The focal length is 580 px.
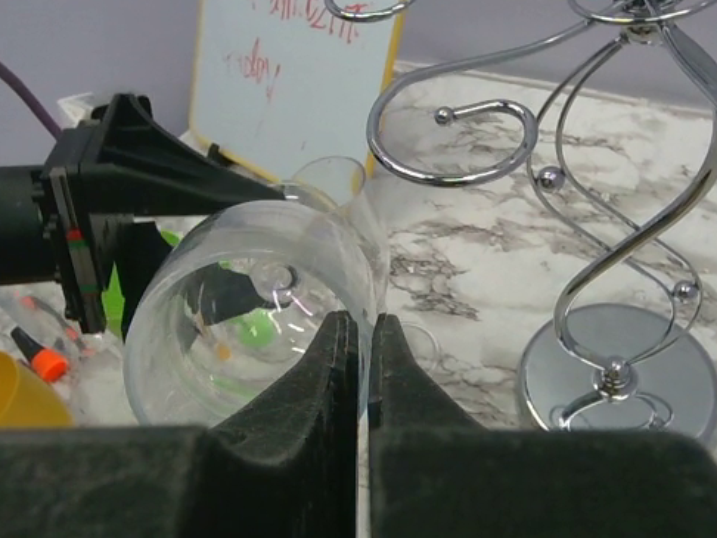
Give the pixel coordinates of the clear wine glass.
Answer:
(245,301)

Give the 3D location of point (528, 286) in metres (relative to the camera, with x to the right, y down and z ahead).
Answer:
(0.154, 0.016, 0.517)

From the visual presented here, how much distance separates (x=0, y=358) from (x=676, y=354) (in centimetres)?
48.4

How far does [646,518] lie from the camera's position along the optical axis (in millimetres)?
29

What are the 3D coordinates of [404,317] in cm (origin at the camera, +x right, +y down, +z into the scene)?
(4.3, 4.5, 53.5)

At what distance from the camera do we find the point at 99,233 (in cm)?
25.1

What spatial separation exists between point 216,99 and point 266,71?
0.363 ft

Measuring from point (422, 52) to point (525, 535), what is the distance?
832 millimetres

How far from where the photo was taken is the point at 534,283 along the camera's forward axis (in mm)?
517

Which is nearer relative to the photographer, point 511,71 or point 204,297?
point 204,297

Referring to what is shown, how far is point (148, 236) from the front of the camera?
319 mm

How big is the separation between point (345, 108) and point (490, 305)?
0.24 m

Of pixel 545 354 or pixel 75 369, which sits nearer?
pixel 545 354

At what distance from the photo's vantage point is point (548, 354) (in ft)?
1.47

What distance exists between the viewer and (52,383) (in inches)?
24.08

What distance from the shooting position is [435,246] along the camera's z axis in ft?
1.90

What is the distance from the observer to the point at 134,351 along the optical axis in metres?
0.18

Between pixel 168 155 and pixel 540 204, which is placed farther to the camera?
pixel 540 204
